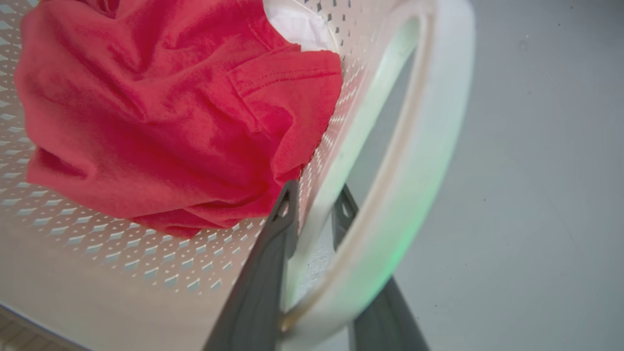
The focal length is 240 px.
Which is more close to camera, pixel <91, 164> or pixel <127, 247>?
Answer:
pixel <91, 164>
How far is pixel <187, 173> located from pixel <100, 41>? Round it.
Answer:
0.10 m
Is pixel <82, 158> at less than 0.1 m from the camera? (yes/no)
Answer:
no
If you measured straight from pixel <185, 108> to pixel <127, 247> with a ruler, what would you get? Round it.
Answer:
0.10 m
